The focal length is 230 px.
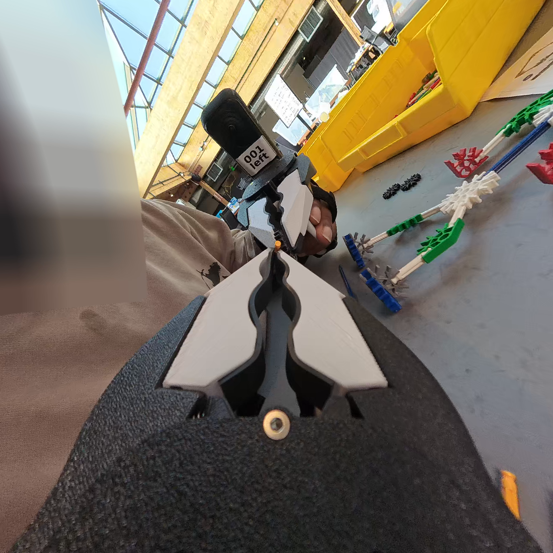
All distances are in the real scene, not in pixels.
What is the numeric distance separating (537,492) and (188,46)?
596.1 centimetres

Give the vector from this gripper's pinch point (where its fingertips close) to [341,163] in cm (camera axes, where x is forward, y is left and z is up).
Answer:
(26.6, -11.7, 18.9)

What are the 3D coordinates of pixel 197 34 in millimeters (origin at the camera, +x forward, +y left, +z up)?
(3987, 1359, 4150)

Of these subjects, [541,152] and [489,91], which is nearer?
[541,152]

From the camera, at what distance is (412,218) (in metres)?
0.209

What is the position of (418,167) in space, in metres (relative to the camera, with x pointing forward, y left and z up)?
(0.284, -0.174, 0.134)

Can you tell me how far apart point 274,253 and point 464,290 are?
0.394 ft

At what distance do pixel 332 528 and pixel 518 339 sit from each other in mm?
126

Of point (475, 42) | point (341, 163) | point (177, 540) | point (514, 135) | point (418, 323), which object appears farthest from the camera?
point (341, 163)

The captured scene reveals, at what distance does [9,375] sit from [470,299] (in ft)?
1.123

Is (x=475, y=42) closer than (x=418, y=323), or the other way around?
(x=418, y=323)

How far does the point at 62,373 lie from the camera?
0.209 meters

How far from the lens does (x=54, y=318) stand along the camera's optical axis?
0.224m

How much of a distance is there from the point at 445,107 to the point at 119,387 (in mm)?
366

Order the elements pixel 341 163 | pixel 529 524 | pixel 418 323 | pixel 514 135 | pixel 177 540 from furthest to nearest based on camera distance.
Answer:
pixel 341 163 → pixel 514 135 → pixel 418 323 → pixel 529 524 → pixel 177 540

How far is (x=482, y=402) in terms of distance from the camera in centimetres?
10.5

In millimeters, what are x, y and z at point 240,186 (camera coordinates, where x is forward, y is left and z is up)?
(4780, 745, 1860)

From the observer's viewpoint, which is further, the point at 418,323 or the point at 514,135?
the point at 514,135

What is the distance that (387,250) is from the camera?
231mm

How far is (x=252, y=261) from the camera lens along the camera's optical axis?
121 millimetres

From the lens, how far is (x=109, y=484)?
43mm

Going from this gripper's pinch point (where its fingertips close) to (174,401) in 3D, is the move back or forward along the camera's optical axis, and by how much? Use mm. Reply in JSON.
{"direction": "back", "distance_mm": 93}

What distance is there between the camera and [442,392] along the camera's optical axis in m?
0.062

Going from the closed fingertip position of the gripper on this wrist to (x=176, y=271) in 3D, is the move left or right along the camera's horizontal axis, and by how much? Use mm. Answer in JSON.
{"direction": "left", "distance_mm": 145}

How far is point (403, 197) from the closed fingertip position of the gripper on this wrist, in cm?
20.2

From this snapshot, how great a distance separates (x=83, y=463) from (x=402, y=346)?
0.287 ft

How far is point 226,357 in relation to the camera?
0.072 metres
